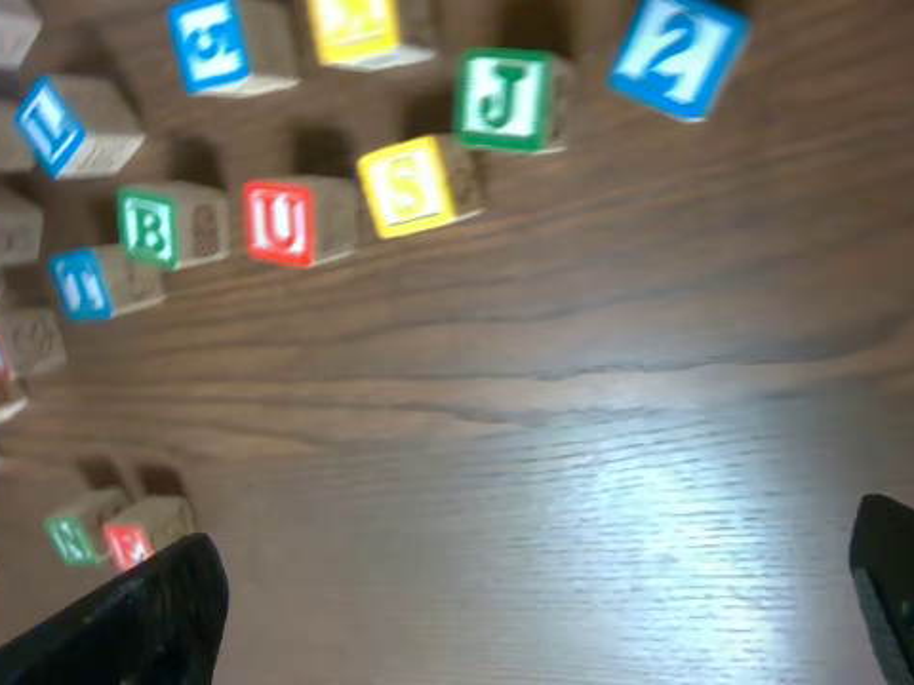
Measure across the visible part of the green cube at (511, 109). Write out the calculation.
Real size ≈ 3.0 cm
Edge pixels: (509, 151), (516, 50)
Size in pixels = √((516 - 509)² + (151 - 50)²) = 101 px
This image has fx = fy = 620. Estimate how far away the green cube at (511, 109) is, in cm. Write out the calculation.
Depth = focal length × real size / size in pixels = 620 × 3.0 / 101 = 18.4 cm
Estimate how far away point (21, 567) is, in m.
0.418
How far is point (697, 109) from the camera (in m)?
0.179
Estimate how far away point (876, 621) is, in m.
0.088
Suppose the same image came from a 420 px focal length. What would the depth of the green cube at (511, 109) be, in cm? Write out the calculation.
Depth = focal length × real size / size in pixels = 420 × 3.0 / 101 = 12.5 cm
